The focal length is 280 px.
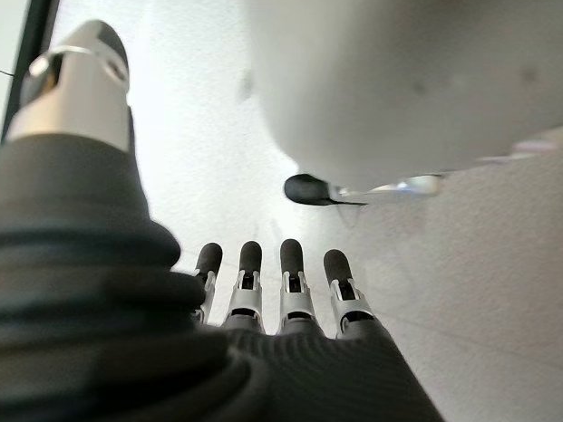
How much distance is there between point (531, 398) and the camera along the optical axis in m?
0.65

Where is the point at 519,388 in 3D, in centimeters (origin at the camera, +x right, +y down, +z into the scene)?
(48.1, 36.1, 64.8)

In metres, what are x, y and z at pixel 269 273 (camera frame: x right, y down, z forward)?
(-0.028, 0.146, 0.667)

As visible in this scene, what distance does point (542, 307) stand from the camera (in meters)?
0.63

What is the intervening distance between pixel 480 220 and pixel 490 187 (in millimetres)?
73

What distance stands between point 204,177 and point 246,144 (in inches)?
4.99

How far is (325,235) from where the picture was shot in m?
0.66

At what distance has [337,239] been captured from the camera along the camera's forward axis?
65.6 cm

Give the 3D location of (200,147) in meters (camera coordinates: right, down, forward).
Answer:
(-0.193, -0.153, 0.660)

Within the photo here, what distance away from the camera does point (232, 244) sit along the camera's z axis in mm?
667

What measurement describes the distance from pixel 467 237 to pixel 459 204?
72 mm

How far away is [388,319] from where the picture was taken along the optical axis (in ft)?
2.15

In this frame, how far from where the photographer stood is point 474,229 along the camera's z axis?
25.17 inches

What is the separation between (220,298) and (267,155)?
13.90 inches

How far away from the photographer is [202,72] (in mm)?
648

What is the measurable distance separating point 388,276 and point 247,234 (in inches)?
12.68

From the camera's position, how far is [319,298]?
664 mm

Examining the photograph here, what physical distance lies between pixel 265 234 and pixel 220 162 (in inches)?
7.90
